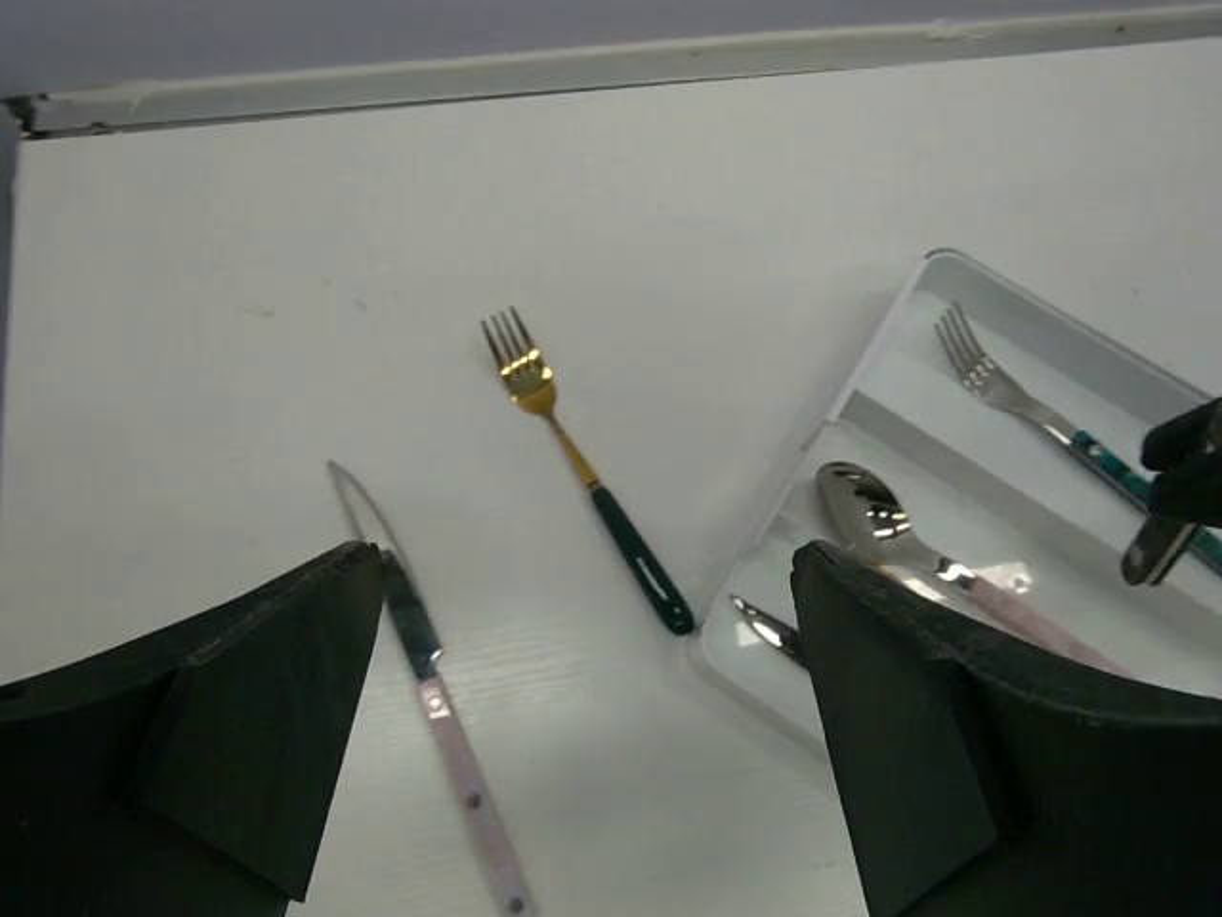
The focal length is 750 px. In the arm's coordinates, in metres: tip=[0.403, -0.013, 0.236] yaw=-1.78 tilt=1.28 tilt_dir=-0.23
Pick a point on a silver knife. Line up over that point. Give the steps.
Silver knife: pixel (405, 602)
Spot straight below the gripper: (570, 681)
Error right in the image ≈ -0.080 m
Error up in the image ≈ 0.035 m
Image right, in the arm's axes = (cos(yaw), sin(yaw)) = (cos(-1.78), sin(-1.78)) = (-0.208, -0.978)
Image up, in the arm's axes = (-sin(yaw), cos(yaw)) = (0.978, -0.208)
Move = error right · image right + error up · image up = -0.080 · (-0.208, -0.978) + 0.035 · (0.978, -0.208) = (0.051, 0.071) m
Target = tip + move = (0.403, -0.013) + (0.051, 0.071) = (0.454, 0.058) m
Length of the move = √(0.051² + 0.071²) = 0.087 m
Lined up before the move (within 0.02 m)? 0.087 ≥ 0.02, so no
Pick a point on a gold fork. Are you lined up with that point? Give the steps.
Gold fork: pixel (527, 377)
Spot straight below the gripper: (570, 681)
Error right in the image ≈ -0.027 m
Error up in the image ≈ 0.155 m
Image right, in the arm's axes = (cos(yaw), sin(yaw)) = (cos(-1.78), sin(-1.78)) = (-0.208, -0.978)
Image up, in the arm's axes = (-sin(yaw), cos(yaw)) = (0.978, -0.208)
Move = error right · image right + error up · image up = -0.027 · (-0.208, -0.978) + 0.155 · (0.978, -0.208) = (0.157, -0.006) m
Target = tip + move = (0.403, -0.013) + (0.157, -0.006) = (0.560, -0.019) m
Length of the move = √(0.157² + (-0.006)²) = 0.157 m
Lined up (within 0.02 m)? 0.157 ≥ 0.02, so no
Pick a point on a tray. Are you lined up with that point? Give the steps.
Tray: pixel (990, 491)
Spot straight below the gripper: (570, 681)
Error right in the image ≈ 0.220 m
Error up in the image ≈ 0.096 m
Image right, in the arm's axes = (cos(yaw), sin(yaw)) = (cos(-1.78), sin(-1.78)) = (-0.208, -0.978)
Image up, in the arm's axes = (-sin(yaw), cos(yaw)) = (0.978, -0.208)
Move = error right · image right + error up · image up = 0.220 · (-0.208, -0.978) + 0.096 · (0.978, -0.208) = (0.048, -0.235) m
Target = tip + move = (0.403, -0.013) + (0.048, -0.235) = (0.451, -0.248) m
Length of the move = √(0.048² + (-0.235)²) = 0.240 m
Lined up (within 0.02 m)? 0.240 ≥ 0.02, so no
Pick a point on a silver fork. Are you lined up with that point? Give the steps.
Silver fork: pixel (978, 371)
Spot straight below the gripper: (570, 681)
Error right in the image ≈ 0.223 m
Error up in the image ≈ 0.165 m
Image right, in the arm's axes = (cos(yaw), sin(yaw)) = (cos(-1.78), sin(-1.78)) = (-0.208, -0.978)
Image up, in the arm's axes = (-sin(yaw), cos(yaw)) = (0.978, -0.208)
Move = error right · image right + error up · image up = 0.223 · (-0.208, -0.978) + 0.165 · (0.978, -0.208) = (0.115, -0.252) m
Target = tip + move = (0.403, -0.013) + (0.115, -0.252) = (0.518, -0.265) m
Length of the move = √(0.115² + (-0.252)²) = 0.277 m
Lined up (within 0.02 m)? 0.277 ≥ 0.02, so no
